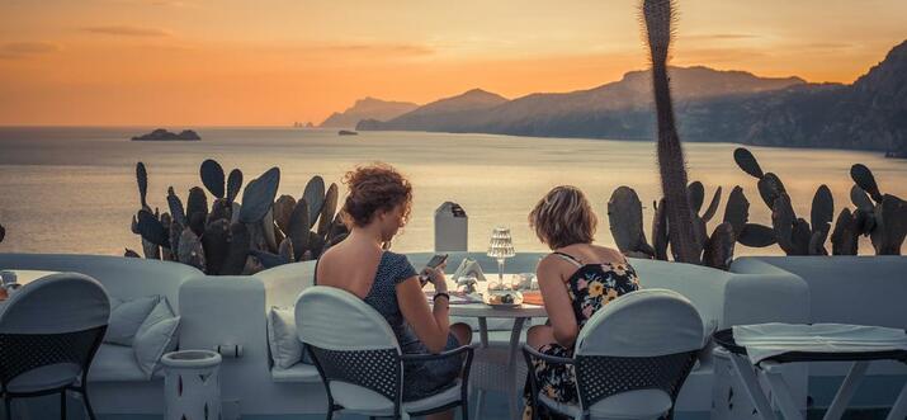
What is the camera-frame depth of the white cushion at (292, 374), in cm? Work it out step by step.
Edge pixels: (270, 372), (319, 372)
Physical span across the view ≈ 21.7 cm
Apparent span = 319 − 270 = 49 px
Focal length ≈ 1250 px
Distance from the camera = focal length × physical span / apparent span = 1250 × 21.7 / 49 = 553.6 cm
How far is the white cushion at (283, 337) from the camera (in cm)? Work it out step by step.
Edge pixels: (280, 306), (286, 368)
Physical span across the view ≈ 28.4 cm
Apparent span = √((286 − 280)² + (368 − 306)²) = 62 px
Distance from the camera = focal length × physical span / apparent span = 1250 × 28.4 / 62 = 572.6 cm
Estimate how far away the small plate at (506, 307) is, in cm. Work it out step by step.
Edge pixels: (486, 305), (522, 306)
Physical span across the view ≈ 13.7 cm
Apparent span = √((522 − 486)² + (306 − 305)²) = 36 px
Distance from the camera = focal length × physical span / apparent span = 1250 × 13.7 / 36 = 475.7 cm
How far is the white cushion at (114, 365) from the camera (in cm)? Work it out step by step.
Edge pixels: (88, 378), (148, 377)
Physical span across the view ≈ 27.3 cm
Apparent span = √((148 − 88)² + (378 − 377)²) = 60 px
Distance from the camera = focal length × physical span / apparent span = 1250 × 27.3 / 60 = 568.8 cm
